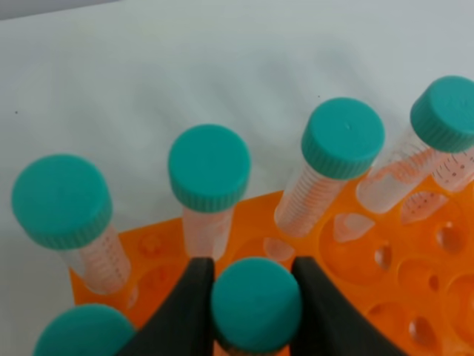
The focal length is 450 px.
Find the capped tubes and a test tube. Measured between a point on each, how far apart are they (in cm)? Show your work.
Capped tubes: at (207, 167), depth ≈ 10.8 cm
Test tube: at (255, 304), depth ≈ 9.5 cm
Gap across the image ≈ 3.1 cm
Depth gap = 10.8 − 9.5 = 1.3 cm
Total distance = √(gap across the image² + depth gap²) = √(3.1² + 1.3²) = 3.4 cm
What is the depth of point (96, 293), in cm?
14.2
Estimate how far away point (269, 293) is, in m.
0.096
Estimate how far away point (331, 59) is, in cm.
29.6
